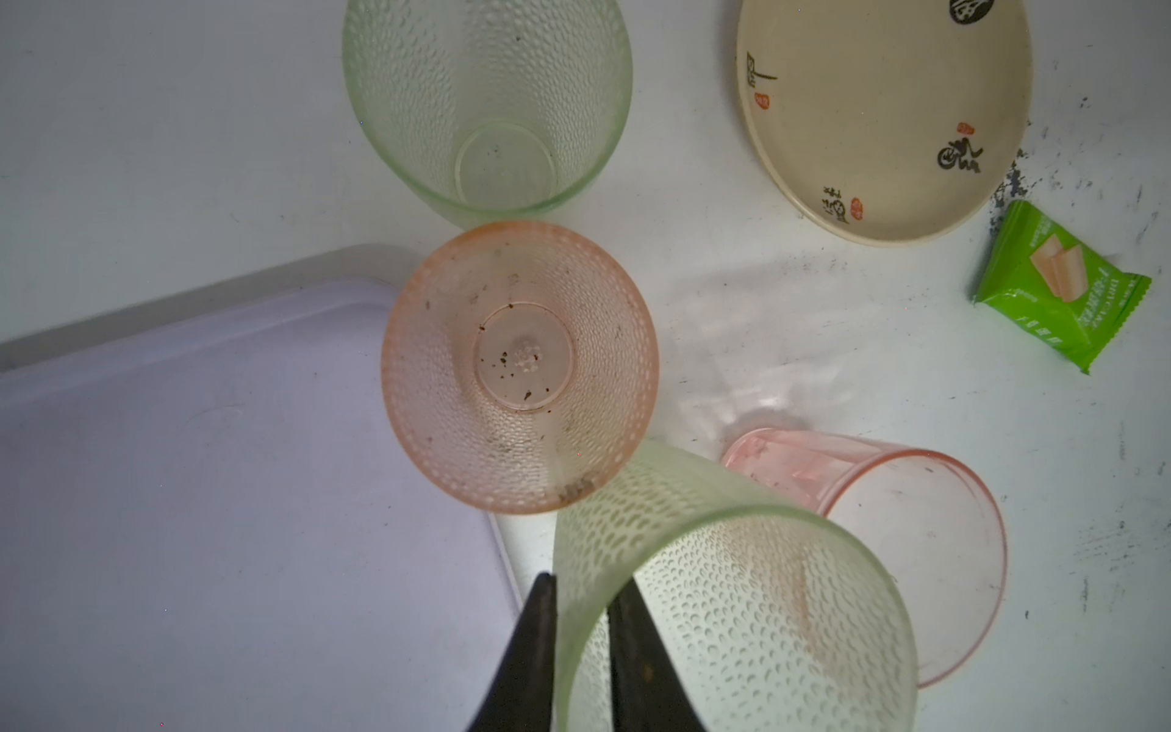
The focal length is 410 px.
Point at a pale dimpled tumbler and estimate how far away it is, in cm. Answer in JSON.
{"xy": [518, 349], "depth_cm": 18.5}
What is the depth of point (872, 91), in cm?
20.2
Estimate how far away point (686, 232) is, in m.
0.20
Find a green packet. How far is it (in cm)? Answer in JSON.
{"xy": [1063, 293], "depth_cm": 20.5}
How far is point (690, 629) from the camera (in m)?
0.14
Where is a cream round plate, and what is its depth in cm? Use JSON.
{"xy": [884, 93], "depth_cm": 20.3}
